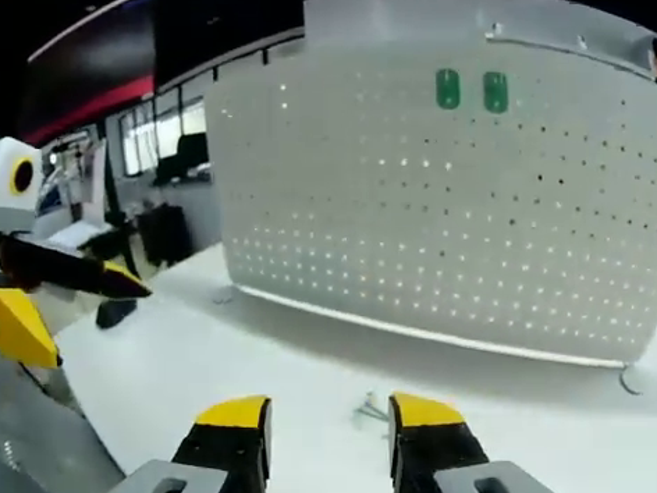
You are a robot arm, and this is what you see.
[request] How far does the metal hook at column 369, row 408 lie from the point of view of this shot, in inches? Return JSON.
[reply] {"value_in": 11.0}
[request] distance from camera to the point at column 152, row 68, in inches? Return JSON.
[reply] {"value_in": 20.3}
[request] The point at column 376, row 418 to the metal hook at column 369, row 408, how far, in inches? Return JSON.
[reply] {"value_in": 0.6}
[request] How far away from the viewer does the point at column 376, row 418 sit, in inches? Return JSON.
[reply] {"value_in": 10.4}
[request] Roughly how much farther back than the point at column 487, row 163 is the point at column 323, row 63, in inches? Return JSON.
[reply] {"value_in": 1.6}
